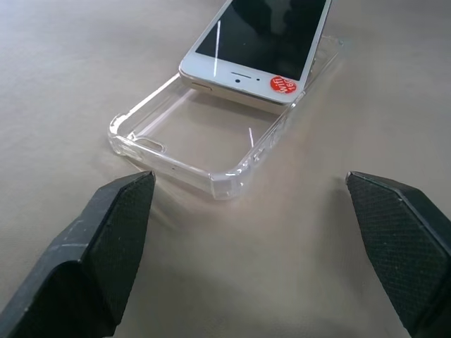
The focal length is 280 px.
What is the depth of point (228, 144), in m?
0.120
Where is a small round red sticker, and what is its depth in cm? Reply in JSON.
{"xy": [282, 85], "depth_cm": 12.3}
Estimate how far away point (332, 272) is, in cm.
8.8
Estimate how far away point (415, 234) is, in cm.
6.4
